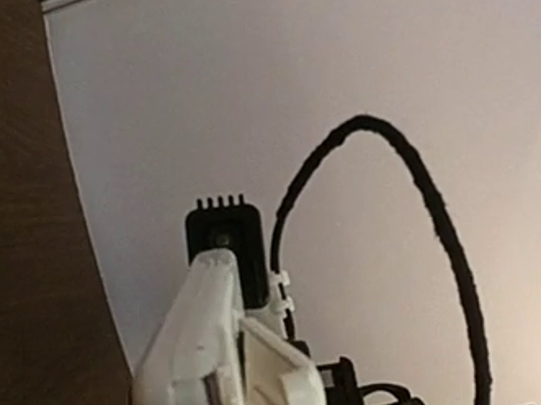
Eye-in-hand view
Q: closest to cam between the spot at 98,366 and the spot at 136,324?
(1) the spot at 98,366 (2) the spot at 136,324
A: 1
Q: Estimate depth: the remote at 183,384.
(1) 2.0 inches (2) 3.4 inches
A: 2
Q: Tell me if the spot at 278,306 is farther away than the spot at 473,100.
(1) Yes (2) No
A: 2
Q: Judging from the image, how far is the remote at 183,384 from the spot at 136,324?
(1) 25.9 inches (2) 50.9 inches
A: 1
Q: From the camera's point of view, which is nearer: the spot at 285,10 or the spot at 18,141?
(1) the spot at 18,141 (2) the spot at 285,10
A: 1
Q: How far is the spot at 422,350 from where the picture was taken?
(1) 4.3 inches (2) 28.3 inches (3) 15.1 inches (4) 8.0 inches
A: 2
